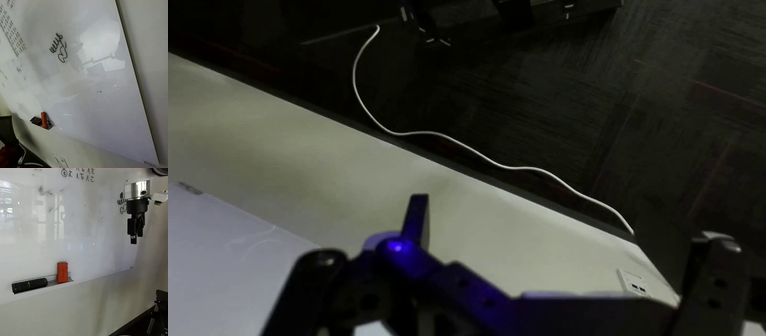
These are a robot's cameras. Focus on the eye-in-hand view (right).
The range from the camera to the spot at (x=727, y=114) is 1.1 metres.
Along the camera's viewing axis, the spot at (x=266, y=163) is 0.8 metres out.
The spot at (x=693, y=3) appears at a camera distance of 1.1 metres.
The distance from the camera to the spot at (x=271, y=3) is 1.4 metres.
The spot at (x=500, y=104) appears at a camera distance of 1.3 metres.
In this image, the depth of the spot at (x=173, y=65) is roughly 1.2 metres.
